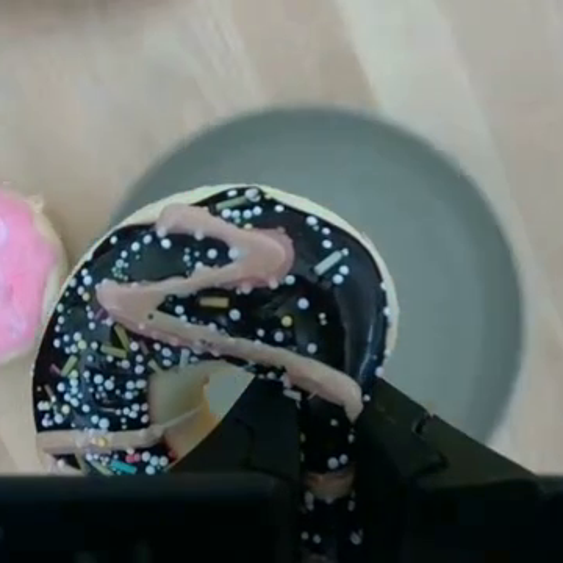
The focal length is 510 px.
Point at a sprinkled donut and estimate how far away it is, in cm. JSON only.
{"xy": [233, 279], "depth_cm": 8.7}
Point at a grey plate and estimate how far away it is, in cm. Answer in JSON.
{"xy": [324, 154], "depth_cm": 24.2}
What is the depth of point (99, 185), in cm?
24.4
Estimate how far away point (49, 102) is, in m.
0.240
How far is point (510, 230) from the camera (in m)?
0.251
